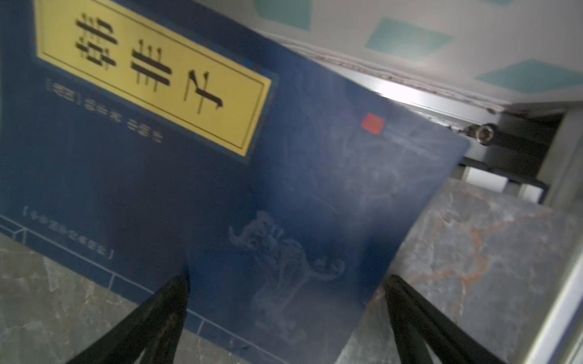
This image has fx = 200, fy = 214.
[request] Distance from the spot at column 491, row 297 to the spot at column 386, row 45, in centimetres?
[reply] 12.2
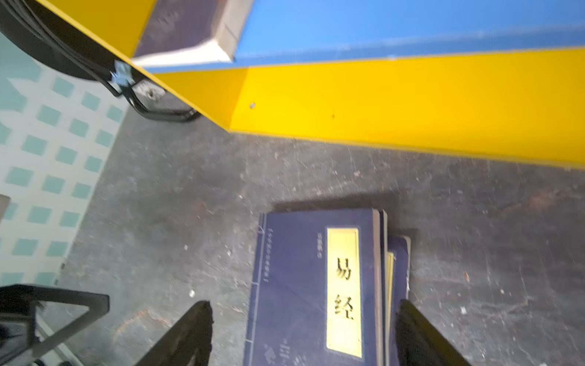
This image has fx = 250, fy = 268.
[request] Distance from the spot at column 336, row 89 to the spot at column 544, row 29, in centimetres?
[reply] 21.1
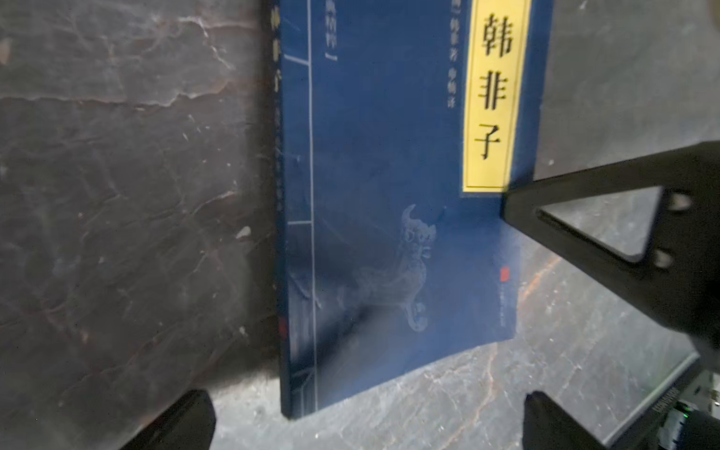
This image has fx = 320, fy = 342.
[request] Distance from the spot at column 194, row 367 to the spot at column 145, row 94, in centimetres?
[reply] 8.6
